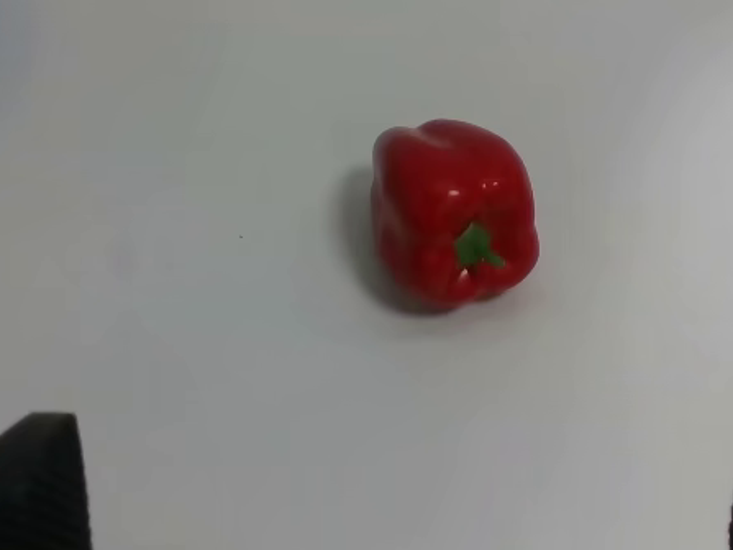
The camera depth at the surface at (x=248, y=302) is 47.1 centimeters.
The camera depth at the surface at (x=689, y=427) is 42.5 centimeters.
The camera depth at the surface at (x=258, y=339) is 45.8 centimeters.
The camera depth at the surface at (x=373, y=339) is 45.7 centimeters.
The camera depth at the red bell pepper at (x=456, y=235) is 43.6 centimeters.
The camera depth at the surface at (x=169, y=163) is 52.8 centimeters.
Out of the surface at (x=643, y=222) and the surface at (x=402, y=498), the one further from the camera is the surface at (x=643, y=222).
